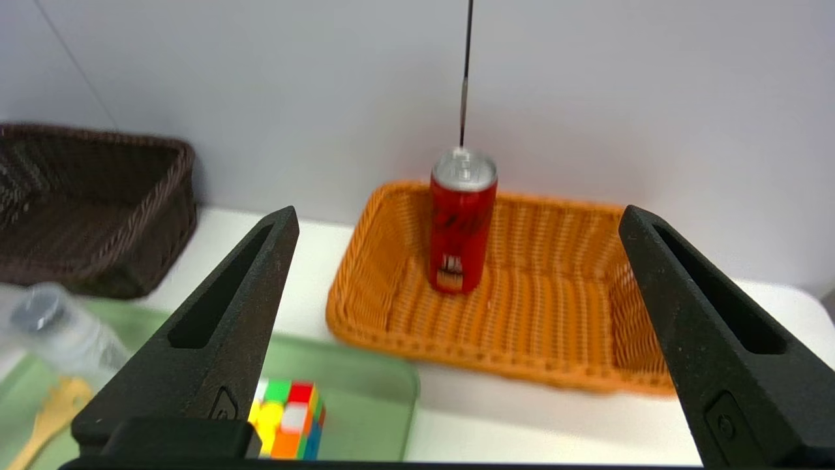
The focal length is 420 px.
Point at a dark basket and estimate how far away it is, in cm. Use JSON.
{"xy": [96, 196], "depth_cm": 54.8}
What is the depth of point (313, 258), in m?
0.51
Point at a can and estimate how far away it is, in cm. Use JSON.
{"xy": [465, 177], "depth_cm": 34.9}
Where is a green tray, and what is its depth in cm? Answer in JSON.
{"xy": [366, 380], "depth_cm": 39.5}
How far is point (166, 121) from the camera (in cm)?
47.0
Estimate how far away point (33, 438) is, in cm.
35.2
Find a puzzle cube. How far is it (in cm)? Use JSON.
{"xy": [288, 407], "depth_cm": 32.3}
